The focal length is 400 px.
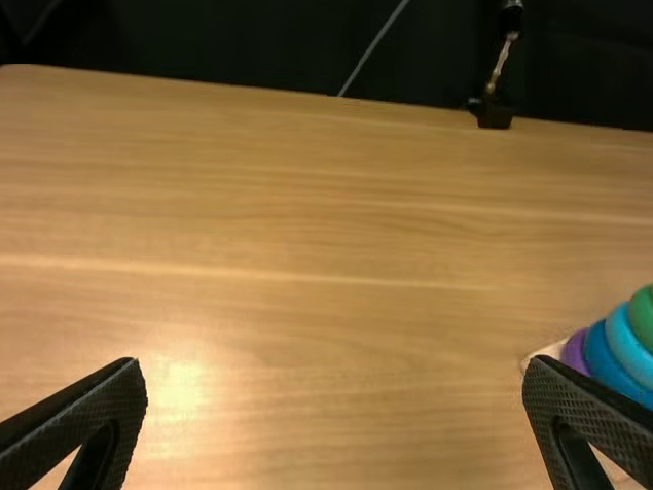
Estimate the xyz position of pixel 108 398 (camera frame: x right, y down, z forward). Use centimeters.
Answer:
(-3.8, 2.7, 7.1)

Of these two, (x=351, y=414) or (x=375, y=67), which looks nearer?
(x=351, y=414)

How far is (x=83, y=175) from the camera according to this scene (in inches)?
15.58

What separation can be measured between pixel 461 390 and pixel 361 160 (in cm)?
28.7

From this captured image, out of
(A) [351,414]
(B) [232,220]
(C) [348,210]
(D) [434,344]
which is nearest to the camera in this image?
(A) [351,414]

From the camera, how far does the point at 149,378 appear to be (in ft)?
0.850

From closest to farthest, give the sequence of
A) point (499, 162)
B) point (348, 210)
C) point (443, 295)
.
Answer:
1. point (443, 295)
2. point (348, 210)
3. point (499, 162)

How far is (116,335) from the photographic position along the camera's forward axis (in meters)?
0.278

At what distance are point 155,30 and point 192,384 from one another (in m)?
0.539

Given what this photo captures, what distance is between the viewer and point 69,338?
0.893ft

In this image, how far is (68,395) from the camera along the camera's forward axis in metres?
0.069

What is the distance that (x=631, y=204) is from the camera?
47.7 centimetres

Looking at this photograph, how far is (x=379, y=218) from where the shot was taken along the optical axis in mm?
402

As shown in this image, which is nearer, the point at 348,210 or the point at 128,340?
the point at 128,340

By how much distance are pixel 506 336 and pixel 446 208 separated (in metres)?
0.157

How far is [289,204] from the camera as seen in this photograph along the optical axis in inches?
15.80

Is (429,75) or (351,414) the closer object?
(351,414)

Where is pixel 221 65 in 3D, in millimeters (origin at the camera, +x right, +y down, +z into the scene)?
(-160, -275, 612)

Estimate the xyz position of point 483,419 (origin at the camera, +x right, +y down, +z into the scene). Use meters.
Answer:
(0.104, 0.116, 0.264)

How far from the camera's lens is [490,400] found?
275 mm

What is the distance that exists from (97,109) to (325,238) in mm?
340

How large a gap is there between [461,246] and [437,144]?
0.192 m

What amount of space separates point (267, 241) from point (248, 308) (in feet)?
0.245
